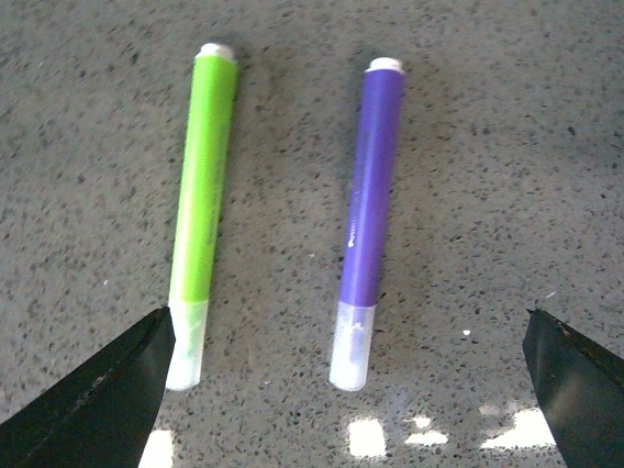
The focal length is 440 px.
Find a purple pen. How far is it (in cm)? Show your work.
Pixel: (383, 86)
Edges: (348, 390), (386, 58)
Span in pixels = sqrt((386 - 348)**2 + (390 - 58)**2) = 334 px
True span ~ 13.1 cm
Distance from the camera = focal length * true span / span in pixels = 440 * 13.1 / 334 = 17.3 cm
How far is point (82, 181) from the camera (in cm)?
17.1
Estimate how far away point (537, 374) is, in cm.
9.7
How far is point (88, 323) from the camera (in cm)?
17.4
